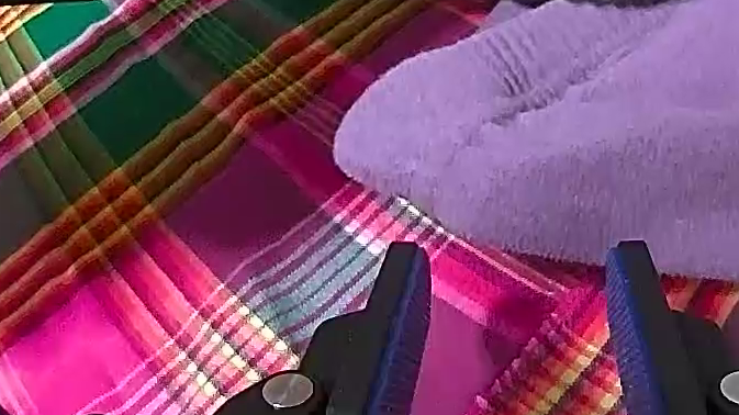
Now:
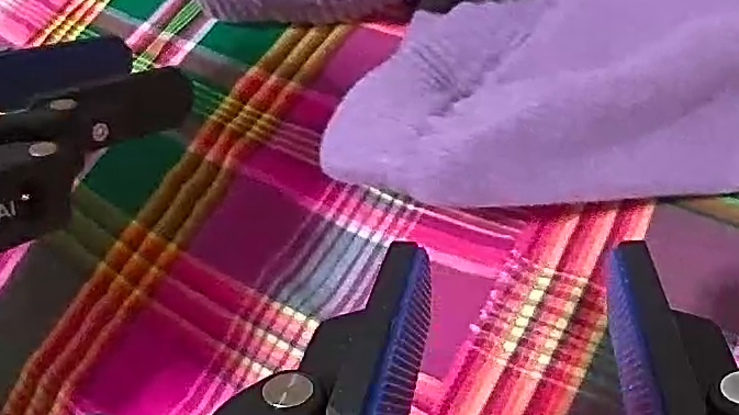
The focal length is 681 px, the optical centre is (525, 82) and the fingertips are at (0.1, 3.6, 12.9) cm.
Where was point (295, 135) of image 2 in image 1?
[325, 113]
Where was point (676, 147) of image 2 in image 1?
out of view
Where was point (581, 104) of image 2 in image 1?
[683, 148]
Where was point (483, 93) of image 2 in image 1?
[561, 110]
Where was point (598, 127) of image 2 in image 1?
[705, 183]
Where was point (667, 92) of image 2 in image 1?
out of view
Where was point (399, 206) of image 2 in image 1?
[426, 226]
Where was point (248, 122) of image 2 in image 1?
[276, 86]
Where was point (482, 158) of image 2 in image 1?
[543, 190]
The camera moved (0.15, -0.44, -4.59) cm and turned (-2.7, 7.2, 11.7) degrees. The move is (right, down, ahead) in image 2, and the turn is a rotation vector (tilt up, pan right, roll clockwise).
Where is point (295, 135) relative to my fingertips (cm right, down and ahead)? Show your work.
Match in image 1: (325, 113)
Lens distortion: too large to triangulate
Depth ≈ 23.5 cm
Right of the camera ≈ -8.3 cm
Down from the camera ≈ 1.9 cm
From the fingertips = (right, down, depth) - fingertips = (-8.3, 1.9, 23.5) - (0.1, 3.6, 12.9) = (-8.4, -1.7, 10.6) cm
If I closed now, would that point be between the fingertips? no
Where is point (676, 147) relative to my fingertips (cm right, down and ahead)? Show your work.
Match in image 1: out of view, so can't triangulate
Depth ≈ 21.3 cm
Right of the camera = (x - centre x) · depth / focal length = (676 - 525) · 21.3 / 681 = 4.7 cm
Down from the camera = (y - centre y) · depth / focal length = (147 - 82) · 21.3 / 681 = 2.0 cm
From the fingertips = (right, down, depth) - fingertips = (4.7, 2.0, 21.3) - (0.1, 3.6, 12.9) = (4.6, -1.6, 8.4) cm
If I closed now, would that point be between the fingertips? no
